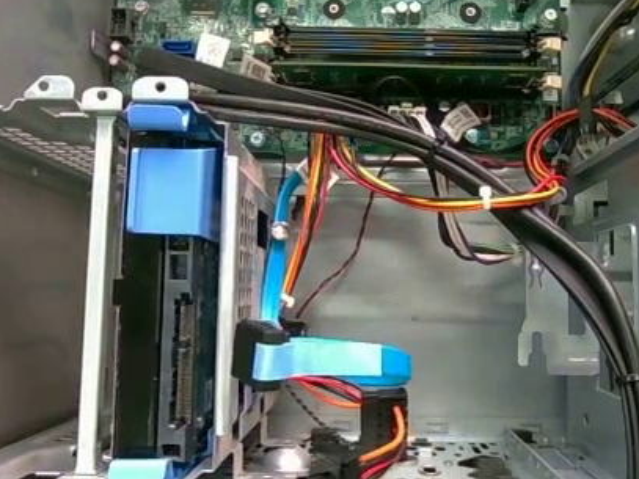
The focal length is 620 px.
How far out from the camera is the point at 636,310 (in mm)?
232

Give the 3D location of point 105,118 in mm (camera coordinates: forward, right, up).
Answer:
(200, -66, 38)

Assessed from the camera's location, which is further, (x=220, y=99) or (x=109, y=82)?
(x=109, y=82)

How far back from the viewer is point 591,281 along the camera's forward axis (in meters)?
0.22

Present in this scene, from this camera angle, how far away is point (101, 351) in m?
0.20

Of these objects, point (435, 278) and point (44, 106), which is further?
point (435, 278)

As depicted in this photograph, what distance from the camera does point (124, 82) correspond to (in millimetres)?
348

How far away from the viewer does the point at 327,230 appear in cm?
35.0

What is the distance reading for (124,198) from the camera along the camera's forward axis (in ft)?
0.65

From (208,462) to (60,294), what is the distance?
0.15 metres

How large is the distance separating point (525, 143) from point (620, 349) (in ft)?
0.42

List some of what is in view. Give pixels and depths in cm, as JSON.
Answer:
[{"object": "drive cage", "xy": [38, 112], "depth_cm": 20.7}]

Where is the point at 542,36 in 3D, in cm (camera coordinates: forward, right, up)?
(31.9, 11.8, 10.7)

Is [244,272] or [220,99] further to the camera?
[220,99]

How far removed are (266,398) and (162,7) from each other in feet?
0.72

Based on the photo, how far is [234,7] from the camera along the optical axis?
1.145 ft

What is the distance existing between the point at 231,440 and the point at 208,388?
0.02 meters

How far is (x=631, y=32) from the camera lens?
0.33 meters
